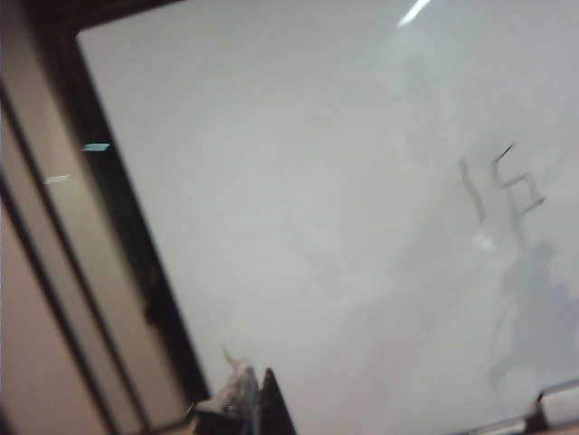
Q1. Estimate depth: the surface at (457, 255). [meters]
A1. 0.709

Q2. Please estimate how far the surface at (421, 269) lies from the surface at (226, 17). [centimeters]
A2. 52.0

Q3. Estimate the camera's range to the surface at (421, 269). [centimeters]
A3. 71.3

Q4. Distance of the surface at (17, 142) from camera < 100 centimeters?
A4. no

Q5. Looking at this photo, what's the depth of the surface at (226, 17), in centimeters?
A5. 64.1

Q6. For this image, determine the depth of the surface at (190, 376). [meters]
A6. 0.746

